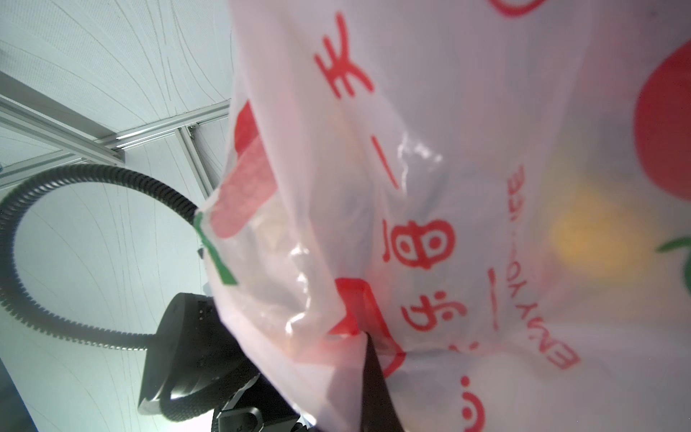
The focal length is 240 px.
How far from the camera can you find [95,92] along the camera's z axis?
477mm

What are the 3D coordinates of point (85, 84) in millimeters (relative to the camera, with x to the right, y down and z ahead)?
(-508, -220, 454)

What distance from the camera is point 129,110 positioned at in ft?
1.827

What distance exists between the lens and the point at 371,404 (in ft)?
0.207

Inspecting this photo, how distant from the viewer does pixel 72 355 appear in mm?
571

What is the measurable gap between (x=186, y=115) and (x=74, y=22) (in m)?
0.301

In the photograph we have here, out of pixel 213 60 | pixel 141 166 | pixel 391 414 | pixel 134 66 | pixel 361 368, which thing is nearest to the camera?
pixel 391 414

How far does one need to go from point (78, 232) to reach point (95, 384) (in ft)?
1.124

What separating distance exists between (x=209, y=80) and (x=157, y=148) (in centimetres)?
23.8

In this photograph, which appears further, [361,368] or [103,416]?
[103,416]

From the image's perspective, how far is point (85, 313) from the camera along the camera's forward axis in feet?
1.918

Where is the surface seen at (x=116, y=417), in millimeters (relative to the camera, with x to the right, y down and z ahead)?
(-575, 467, 580)

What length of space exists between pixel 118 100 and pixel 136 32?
187 mm

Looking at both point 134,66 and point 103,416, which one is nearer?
point 134,66

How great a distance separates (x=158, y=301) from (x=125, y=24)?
569 mm

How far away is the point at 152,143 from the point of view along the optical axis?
65.1cm

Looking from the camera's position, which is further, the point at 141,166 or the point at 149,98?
the point at 141,166

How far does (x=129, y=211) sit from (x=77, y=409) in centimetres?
44.1

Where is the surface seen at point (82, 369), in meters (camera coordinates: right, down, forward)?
(-0.649, 0.355, 0.573)

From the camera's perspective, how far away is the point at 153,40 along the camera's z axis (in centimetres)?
43.5

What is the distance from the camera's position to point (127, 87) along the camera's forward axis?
0.499 m

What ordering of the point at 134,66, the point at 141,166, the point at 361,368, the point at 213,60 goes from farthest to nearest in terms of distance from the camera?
the point at 141,166 > the point at 213,60 > the point at 134,66 > the point at 361,368

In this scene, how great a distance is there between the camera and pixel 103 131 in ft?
1.899
